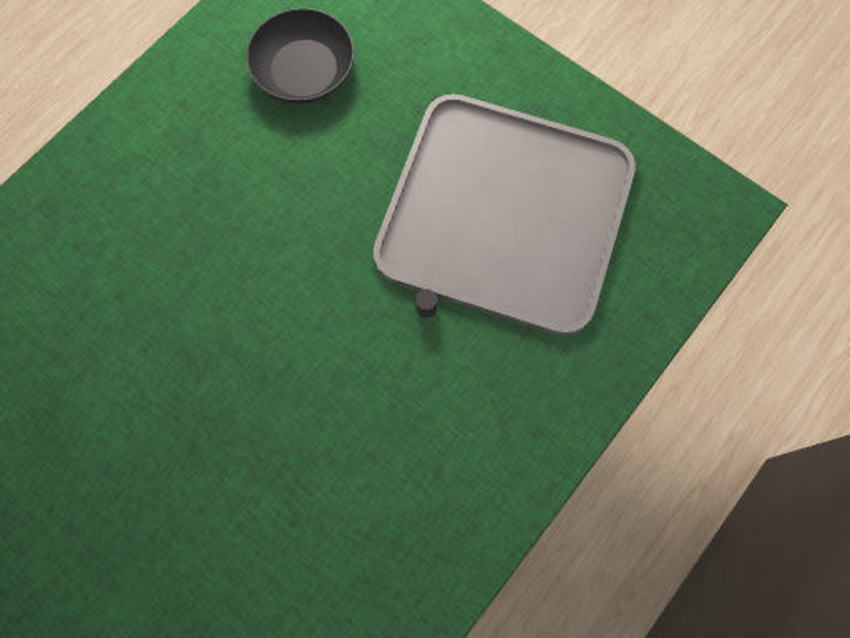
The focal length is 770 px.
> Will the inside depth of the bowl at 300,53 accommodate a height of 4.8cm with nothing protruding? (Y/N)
N.
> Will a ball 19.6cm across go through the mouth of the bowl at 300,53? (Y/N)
N.
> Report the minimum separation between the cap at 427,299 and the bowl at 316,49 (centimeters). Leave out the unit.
23.6
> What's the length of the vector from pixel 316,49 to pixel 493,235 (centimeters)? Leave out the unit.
28.8
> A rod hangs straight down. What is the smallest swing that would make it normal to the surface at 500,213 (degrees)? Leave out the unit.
0
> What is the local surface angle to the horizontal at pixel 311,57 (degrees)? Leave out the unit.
0
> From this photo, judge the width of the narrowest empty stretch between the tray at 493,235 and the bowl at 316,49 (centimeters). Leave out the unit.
8.9
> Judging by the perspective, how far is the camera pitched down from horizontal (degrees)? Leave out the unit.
73
